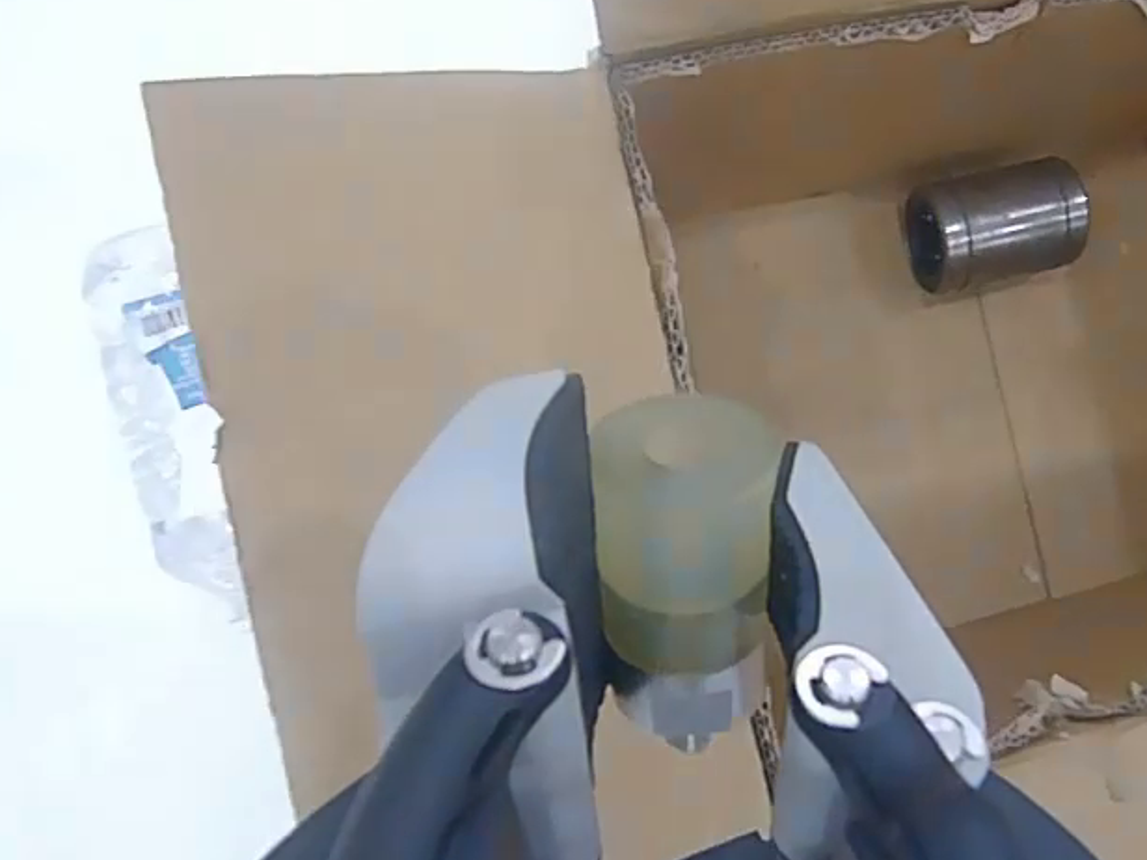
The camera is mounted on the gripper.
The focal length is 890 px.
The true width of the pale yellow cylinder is 2.2 centimeters.
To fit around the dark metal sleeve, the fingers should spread 5.1 centimeters.
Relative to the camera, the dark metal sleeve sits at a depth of 39.2 centimeters.
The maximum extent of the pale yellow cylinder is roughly 3.7 centimeters.
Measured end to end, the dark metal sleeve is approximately 8.3 centimeters.
